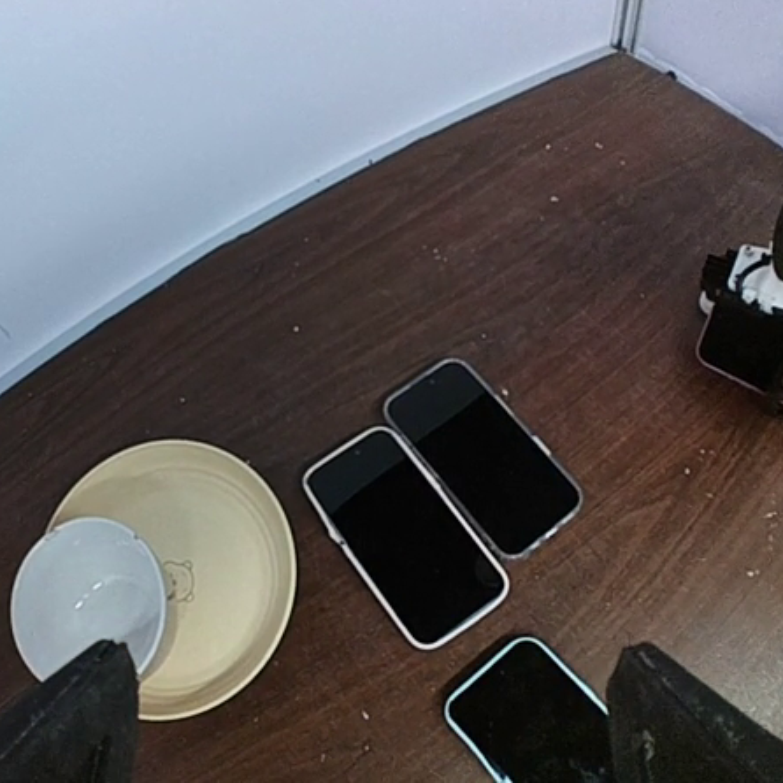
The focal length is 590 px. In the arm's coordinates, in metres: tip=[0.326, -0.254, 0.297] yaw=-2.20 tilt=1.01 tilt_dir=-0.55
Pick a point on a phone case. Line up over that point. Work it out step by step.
Phone case: at (336, 536)
Spot straight below the gripper: (427, 714)
Gap right in the picture ~ -0.058 m
Gap up in the picture ~ 0.119 m
Picture right, in the arm's axes = (cos(yaw), sin(yaw)) = (cos(-2.20), sin(-2.20)) = (-0.589, -0.808)
Picture up, in the arm's axes = (-sin(yaw), cos(yaw)) = (0.808, -0.589)
Move = gap right * picture right + gap up * picture up = -0.058 * (-0.589, -0.808) + 0.119 * (0.808, -0.589) = (0.130, -0.023) m
Goal = tip + move = (0.326, -0.254) + (0.130, -0.023) = (0.456, -0.277) m
Distance to move = sqrt(0.130**2 + (-0.023)**2) = 0.132 m
Lined up to begin with (within 0.02 m)? 0.132 >= 0.02, so no
